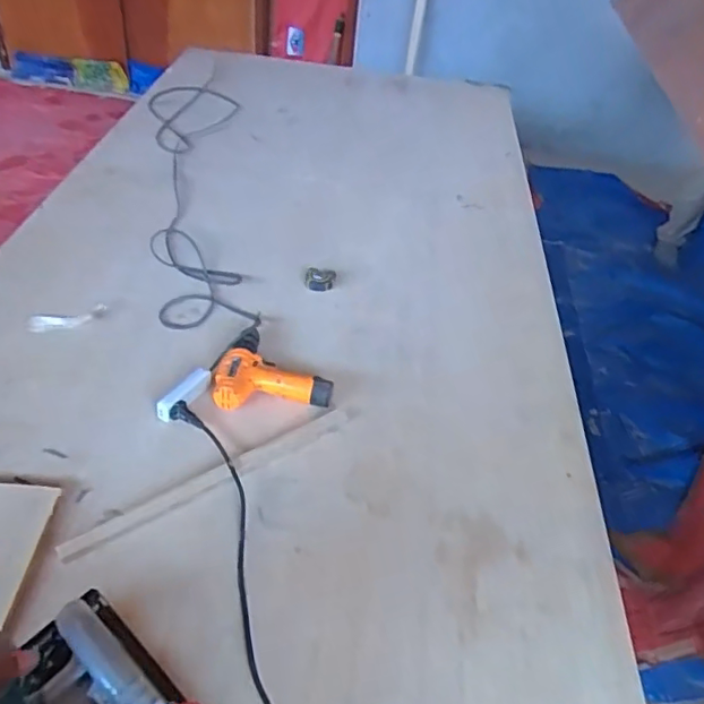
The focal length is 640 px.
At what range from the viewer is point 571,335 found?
8.584 feet

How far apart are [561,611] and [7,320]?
1058 millimetres

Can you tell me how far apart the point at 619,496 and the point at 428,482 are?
125.7 centimetres

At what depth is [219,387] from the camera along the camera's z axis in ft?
3.473

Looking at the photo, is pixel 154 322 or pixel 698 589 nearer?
pixel 154 322

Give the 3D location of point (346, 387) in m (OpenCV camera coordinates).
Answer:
(-0.010, 0.066, 1.194)

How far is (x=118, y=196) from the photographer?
157.1cm

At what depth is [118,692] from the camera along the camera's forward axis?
568 millimetres

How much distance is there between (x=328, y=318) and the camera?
1.312 m

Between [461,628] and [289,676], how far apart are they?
23.8 cm

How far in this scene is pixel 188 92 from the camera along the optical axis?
196.2 cm

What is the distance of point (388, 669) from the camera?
82.3 cm

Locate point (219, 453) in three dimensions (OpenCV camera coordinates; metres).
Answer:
(-0.210, 0.159, 1.006)

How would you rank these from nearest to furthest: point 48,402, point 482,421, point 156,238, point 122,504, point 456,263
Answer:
point 122,504, point 48,402, point 482,421, point 156,238, point 456,263

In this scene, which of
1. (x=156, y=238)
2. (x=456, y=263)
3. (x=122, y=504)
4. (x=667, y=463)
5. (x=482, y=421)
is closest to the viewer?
(x=122, y=504)

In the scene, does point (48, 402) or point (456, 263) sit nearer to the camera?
point (48, 402)

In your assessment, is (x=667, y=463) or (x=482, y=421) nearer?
(x=482, y=421)

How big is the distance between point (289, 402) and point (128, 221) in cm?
70.9

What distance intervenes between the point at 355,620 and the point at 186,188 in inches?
45.62

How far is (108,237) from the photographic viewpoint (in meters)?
1.457

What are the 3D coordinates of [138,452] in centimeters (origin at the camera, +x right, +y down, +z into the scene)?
(-33.3, 15.6, 99.6)

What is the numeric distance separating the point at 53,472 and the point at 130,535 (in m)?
0.166

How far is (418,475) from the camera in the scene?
1.019m
